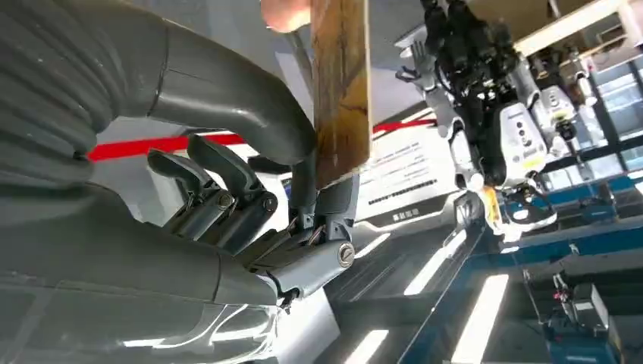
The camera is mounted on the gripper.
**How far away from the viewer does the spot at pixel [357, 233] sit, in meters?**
8.586 meters

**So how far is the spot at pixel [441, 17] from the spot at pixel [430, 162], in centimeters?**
580.3 centimeters

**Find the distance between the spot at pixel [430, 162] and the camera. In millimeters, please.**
7266 millimeters

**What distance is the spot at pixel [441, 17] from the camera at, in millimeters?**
1750 millimeters

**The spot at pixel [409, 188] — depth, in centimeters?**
763.8 centimeters

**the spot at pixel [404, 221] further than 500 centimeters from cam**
yes

